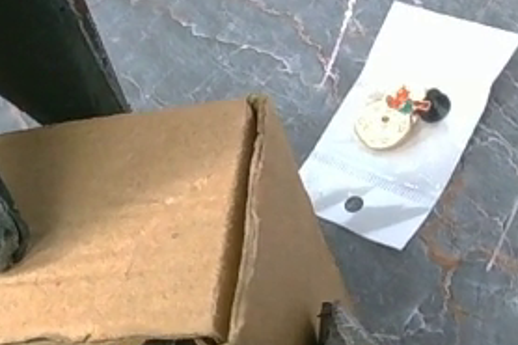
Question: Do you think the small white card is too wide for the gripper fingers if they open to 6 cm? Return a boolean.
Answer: false

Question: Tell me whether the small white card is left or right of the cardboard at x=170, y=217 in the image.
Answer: right

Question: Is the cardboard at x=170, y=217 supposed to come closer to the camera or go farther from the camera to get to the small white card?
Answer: farther

